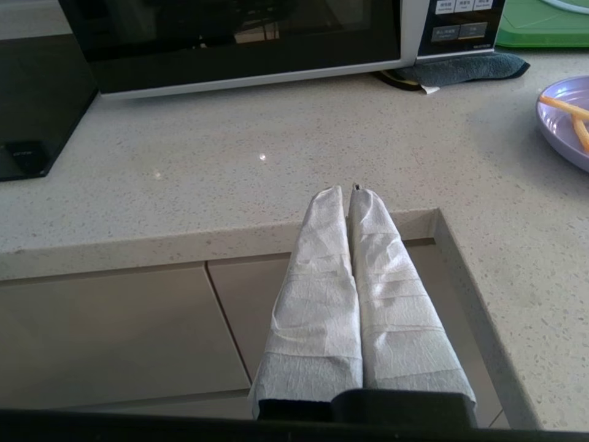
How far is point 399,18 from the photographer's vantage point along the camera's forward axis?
1.459ft

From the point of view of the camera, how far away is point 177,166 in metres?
0.422

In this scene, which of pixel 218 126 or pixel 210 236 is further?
pixel 218 126

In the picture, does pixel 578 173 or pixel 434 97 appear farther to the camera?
pixel 434 97

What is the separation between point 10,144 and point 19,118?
6.5cm

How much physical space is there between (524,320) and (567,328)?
1.05 inches

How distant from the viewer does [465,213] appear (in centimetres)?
33.6

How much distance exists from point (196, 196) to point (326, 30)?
9.55 inches

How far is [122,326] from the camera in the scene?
434 mm

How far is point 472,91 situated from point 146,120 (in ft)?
1.313

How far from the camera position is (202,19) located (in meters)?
0.433

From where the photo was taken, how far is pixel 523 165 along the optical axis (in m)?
0.371

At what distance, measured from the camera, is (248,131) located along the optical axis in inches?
17.94

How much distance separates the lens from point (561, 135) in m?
0.388

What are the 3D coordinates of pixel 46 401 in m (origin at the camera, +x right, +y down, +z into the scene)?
(-0.336, 0.244, 0.543)

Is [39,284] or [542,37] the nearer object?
[39,284]

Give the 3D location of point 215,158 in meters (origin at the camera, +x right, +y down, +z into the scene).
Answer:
(-0.083, -0.067, 0.425)
